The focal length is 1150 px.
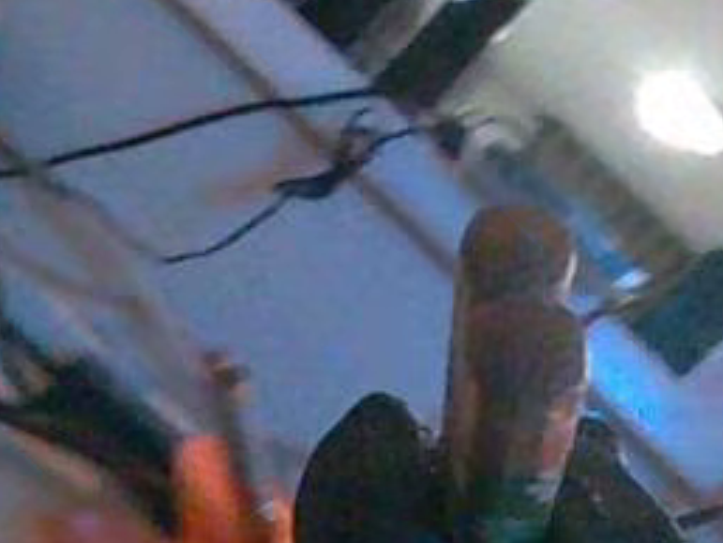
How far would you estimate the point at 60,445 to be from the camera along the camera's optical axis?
478 millimetres

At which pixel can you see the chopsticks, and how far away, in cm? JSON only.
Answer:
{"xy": [507, 353], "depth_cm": 7.4}

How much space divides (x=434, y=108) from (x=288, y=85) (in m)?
0.078

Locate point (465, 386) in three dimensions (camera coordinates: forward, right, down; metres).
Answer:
(0.077, 0.007, 0.008)

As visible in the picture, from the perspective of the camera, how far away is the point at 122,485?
19.84 inches

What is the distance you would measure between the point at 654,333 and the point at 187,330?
0.262 m

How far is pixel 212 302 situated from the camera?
0.603 metres

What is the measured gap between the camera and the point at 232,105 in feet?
2.005

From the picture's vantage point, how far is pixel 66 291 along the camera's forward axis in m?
0.585

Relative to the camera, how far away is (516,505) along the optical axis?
7.9cm

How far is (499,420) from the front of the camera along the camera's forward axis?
0.076 m

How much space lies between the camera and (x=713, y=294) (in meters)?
0.664

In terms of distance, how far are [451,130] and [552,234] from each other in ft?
1.715

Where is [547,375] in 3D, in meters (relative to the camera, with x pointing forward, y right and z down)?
(0.074, 0.012, 0.007)
